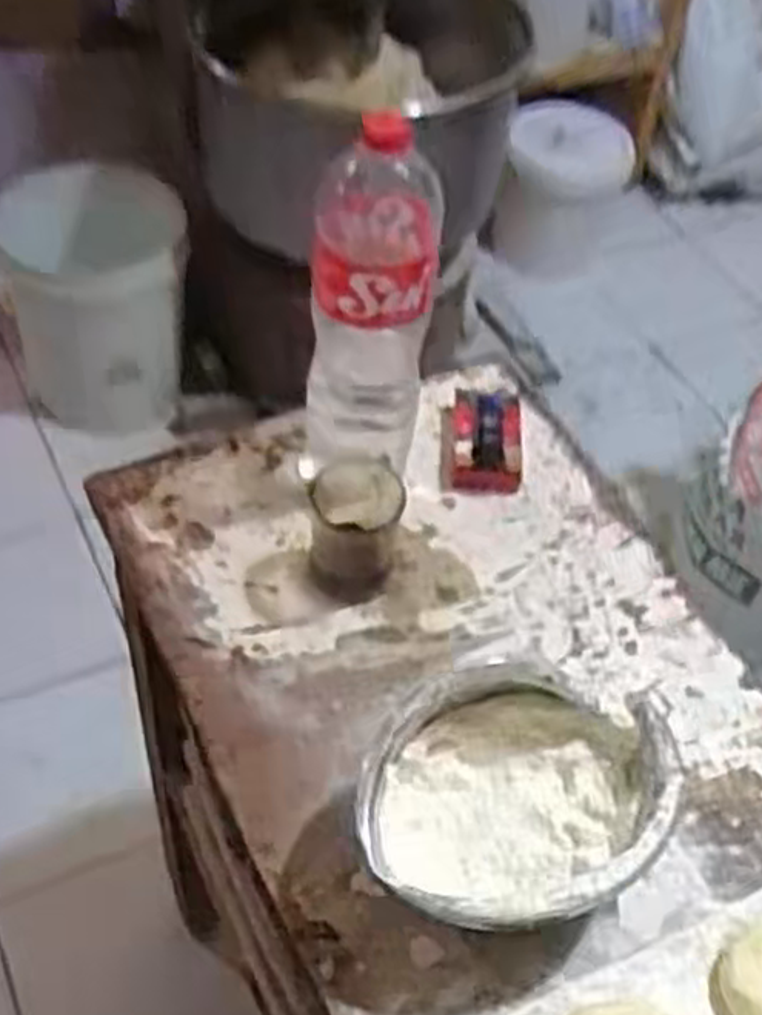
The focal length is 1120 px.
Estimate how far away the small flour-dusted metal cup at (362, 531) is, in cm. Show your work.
Opposite edges: (356, 457), (356, 603)
Real size ~ 10.9 cm
Size in pixels = 603 - 457 = 146 px
Depth = focal length * real size / size in pixels = 1120 * 10.9 / 146 = 83.6 cm
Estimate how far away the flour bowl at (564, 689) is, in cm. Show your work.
Opposite edges: (354, 792), (682, 792)
Real size ~ 19.9 cm
Size in pixels = 682 - 354 = 328 px
Depth = focal length * real size / size in pixels = 1120 * 19.9 / 328 = 68.0 cm
